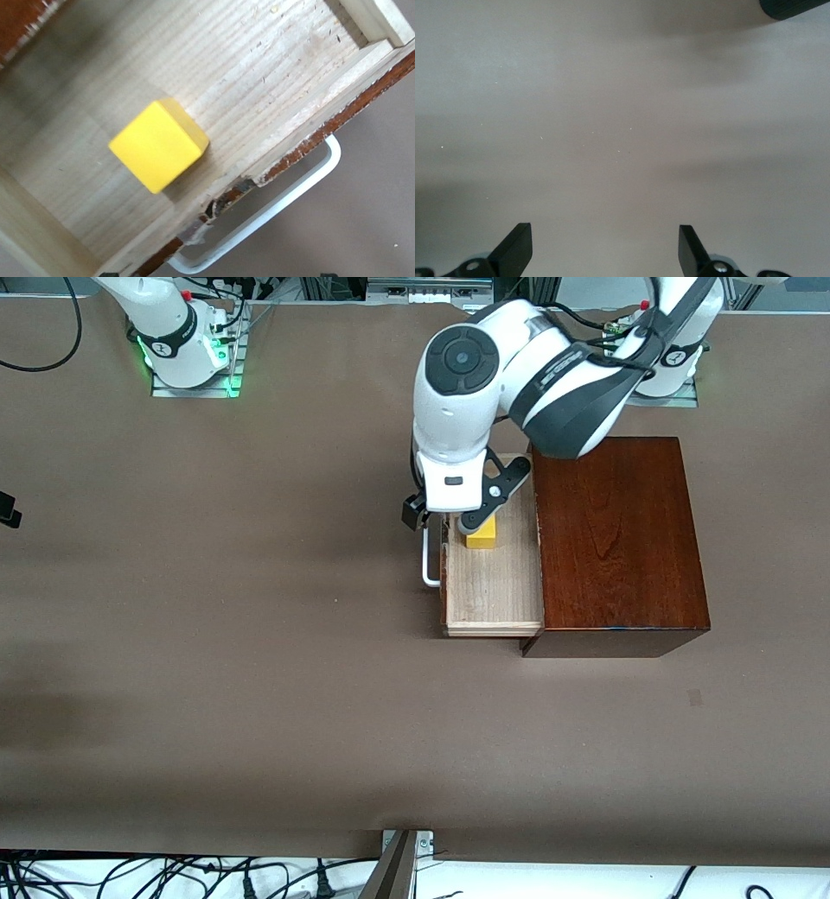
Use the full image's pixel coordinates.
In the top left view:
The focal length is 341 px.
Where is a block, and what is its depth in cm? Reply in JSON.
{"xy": [158, 146], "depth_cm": 23.7}
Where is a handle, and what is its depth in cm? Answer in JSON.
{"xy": [266, 212], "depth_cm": 27.0}
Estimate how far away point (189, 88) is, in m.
0.278
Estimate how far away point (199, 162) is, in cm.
29.2
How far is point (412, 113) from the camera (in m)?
0.388
